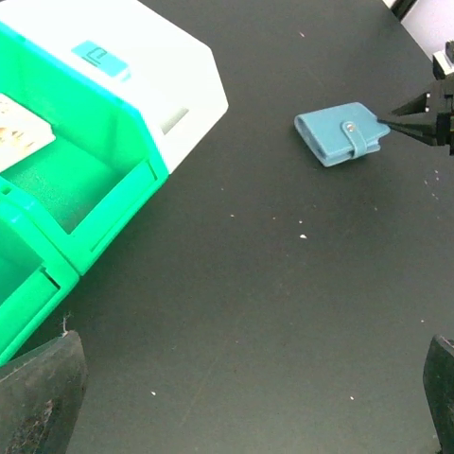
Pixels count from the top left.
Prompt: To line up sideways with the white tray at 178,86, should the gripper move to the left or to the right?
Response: Left.

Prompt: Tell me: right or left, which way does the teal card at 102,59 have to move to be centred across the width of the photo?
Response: Right.

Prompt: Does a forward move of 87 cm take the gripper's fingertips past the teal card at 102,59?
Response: Yes.

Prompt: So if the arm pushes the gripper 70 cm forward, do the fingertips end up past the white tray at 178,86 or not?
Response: Yes.

